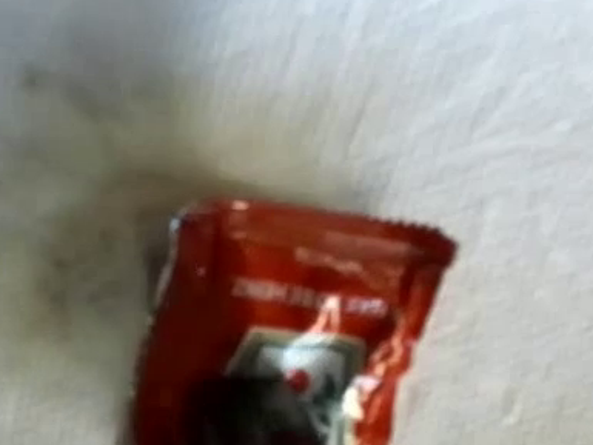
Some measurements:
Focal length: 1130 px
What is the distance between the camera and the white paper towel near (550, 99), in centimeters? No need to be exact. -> 17 centimeters.
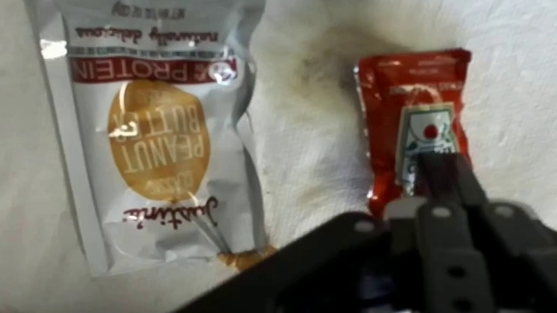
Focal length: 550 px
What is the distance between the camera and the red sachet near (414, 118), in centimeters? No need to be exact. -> 17 centimeters.
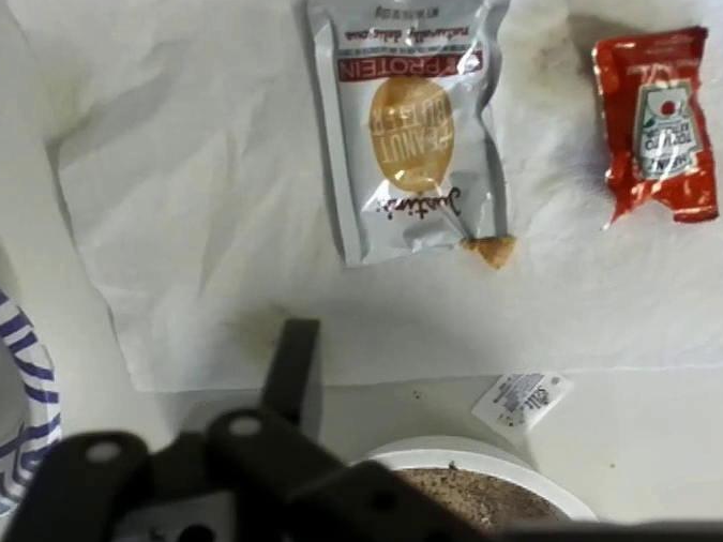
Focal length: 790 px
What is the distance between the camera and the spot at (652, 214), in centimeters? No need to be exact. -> 29 centimeters.
